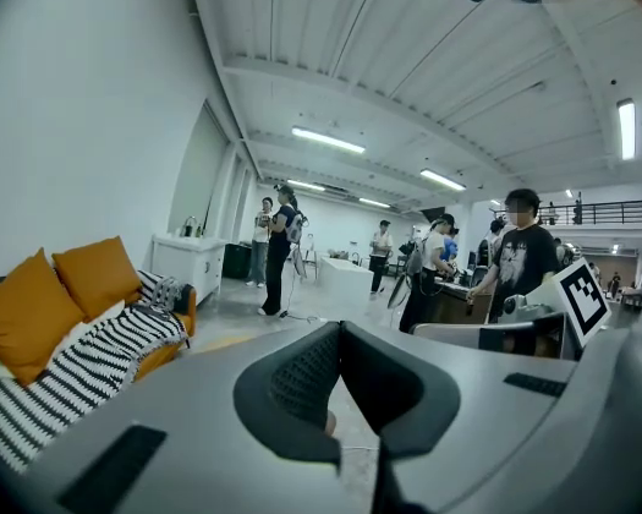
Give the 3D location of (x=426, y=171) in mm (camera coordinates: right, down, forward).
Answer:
(2104, -1676, 3119)

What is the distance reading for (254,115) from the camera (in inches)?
107.37

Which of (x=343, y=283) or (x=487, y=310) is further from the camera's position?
(x=343, y=283)

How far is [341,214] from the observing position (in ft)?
15.638

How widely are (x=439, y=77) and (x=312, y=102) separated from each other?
5.849 ft

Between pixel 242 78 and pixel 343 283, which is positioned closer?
pixel 242 78

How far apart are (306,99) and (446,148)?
2600 millimetres

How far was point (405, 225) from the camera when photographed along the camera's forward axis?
4890mm

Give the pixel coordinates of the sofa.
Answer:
(40, 313)

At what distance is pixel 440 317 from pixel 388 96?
285.0cm

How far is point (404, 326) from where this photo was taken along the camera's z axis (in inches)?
84.69

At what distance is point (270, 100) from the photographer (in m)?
2.274

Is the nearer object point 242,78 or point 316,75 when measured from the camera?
point 316,75

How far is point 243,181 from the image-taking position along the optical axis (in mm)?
4772

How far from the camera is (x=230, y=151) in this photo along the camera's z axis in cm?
335.4

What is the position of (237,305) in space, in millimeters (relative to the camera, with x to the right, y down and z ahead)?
(-1164, 692, 2525)

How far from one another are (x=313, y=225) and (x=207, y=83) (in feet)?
12.149

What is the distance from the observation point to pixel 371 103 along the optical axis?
5.749 ft
